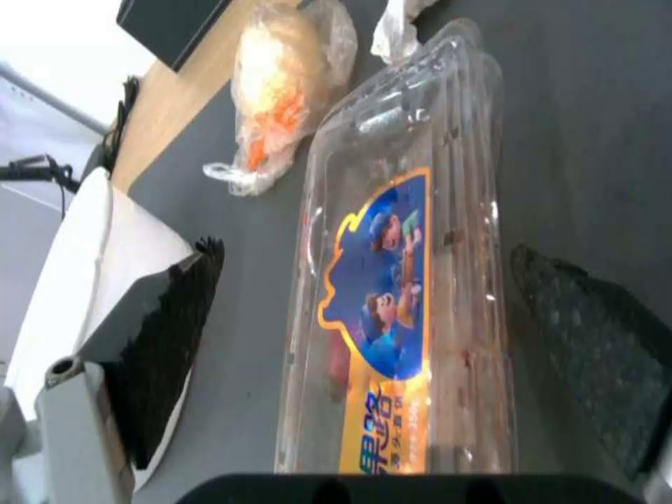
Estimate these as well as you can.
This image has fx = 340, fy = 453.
When the surface at (341, 343) and the surface at (71, 131) are compared by distance to the camera, the closer is the surface at (341, 343).
The segment joining the surface at (628, 73) and the surface at (341, 343) has a length of 14.3cm.
Seen from the camera, the surface at (88, 400) lies at a depth of 6.5cm.
The camera depth at the surface at (183, 202) is 39.2cm.
